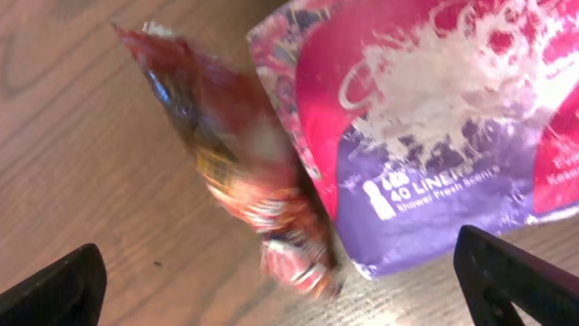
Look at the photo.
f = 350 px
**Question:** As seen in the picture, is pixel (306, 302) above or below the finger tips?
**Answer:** Below.

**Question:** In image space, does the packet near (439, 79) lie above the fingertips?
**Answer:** Yes.

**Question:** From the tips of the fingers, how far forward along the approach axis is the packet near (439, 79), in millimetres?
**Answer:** ~47 mm.

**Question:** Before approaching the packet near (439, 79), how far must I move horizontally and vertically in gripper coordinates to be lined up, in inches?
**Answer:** Right 2.3 in and up 1.5 in.

